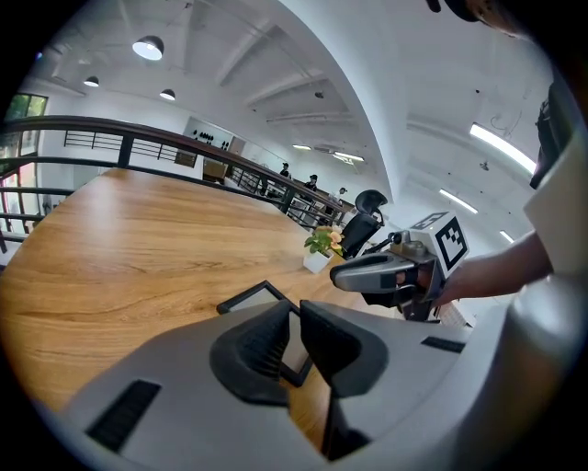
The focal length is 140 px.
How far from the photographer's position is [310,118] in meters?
3.547

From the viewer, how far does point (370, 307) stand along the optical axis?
359mm

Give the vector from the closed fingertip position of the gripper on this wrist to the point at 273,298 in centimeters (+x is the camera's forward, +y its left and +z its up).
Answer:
(12.7, 4.6, -6.4)

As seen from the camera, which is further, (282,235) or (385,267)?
(282,235)

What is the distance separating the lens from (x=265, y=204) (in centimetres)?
93.5

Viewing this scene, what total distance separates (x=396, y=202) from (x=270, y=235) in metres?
5.265

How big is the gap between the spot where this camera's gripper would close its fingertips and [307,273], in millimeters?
284

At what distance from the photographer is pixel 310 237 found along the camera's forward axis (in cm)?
39.5

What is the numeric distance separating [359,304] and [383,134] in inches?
100.72

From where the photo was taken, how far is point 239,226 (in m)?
0.449

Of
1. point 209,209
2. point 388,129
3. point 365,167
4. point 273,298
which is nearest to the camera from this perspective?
point 273,298

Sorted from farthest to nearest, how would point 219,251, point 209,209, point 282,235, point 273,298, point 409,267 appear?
point 282,235 → point 209,209 → point 219,251 → point 273,298 → point 409,267

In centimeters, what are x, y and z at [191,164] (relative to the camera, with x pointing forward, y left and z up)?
(385.8, 356.1, 241.4)

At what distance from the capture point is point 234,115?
3.832 meters

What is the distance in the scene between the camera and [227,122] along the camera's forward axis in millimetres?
3896

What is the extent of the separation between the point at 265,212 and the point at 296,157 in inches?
213.18

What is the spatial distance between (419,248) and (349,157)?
17.595 ft

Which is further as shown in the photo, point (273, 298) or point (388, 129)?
point (388, 129)

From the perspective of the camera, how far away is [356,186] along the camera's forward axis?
15.352 feet

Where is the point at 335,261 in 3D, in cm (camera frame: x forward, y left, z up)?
(58.1, -17.9, -12.1)

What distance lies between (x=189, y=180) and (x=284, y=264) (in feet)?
2.492

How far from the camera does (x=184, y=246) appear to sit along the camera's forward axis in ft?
0.796

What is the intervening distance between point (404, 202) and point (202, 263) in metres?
5.558

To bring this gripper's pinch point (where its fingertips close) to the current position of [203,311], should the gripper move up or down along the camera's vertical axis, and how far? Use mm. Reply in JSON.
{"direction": "down", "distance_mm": 56}

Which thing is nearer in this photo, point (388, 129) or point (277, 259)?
point (277, 259)

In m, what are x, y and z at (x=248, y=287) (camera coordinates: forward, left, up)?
(0.243, 0.086, -0.101)

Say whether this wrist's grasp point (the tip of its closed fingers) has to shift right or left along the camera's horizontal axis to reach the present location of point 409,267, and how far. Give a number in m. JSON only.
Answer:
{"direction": "right", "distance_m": 0.138}
